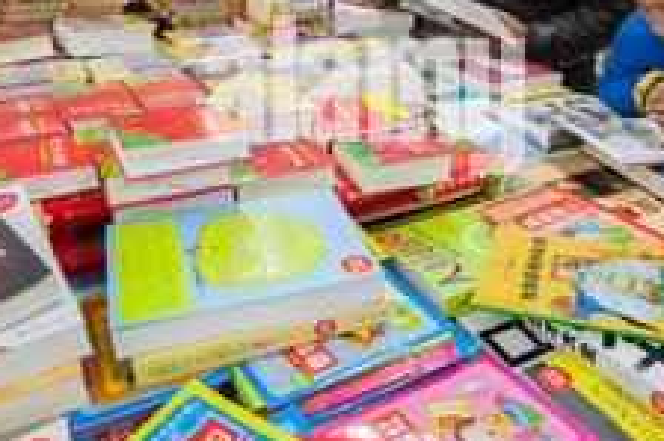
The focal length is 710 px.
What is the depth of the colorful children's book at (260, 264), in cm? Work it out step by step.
Opposite edges: (106, 296), (365, 240)
Actual size ≈ 34.4 cm
Apparent size = √((365 - 106)² + (296 - 240)²) = 265 px
Distance = focal length × actual size / apparent size = 710 × 34.4 / 265 = 92.2 cm
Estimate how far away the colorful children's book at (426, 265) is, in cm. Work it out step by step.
Opposite edges: (371, 235), (491, 235)
Actual size ≈ 18.4 cm
Apparent size = 491 - 371 = 120 px
Distance = focal length × actual size / apparent size = 710 × 18.4 / 120 = 108.9 cm
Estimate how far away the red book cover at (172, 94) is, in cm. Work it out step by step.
Opposite edges: (133, 95), (203, 87)
Actual size ≈ 14.5 cm
Apparent size = √((203 - 133)² + (95 - 87)²) = 70 px
Distance = focal length × actual size / apparent size = 710 × 14.5 / 70 = 147.1 cm
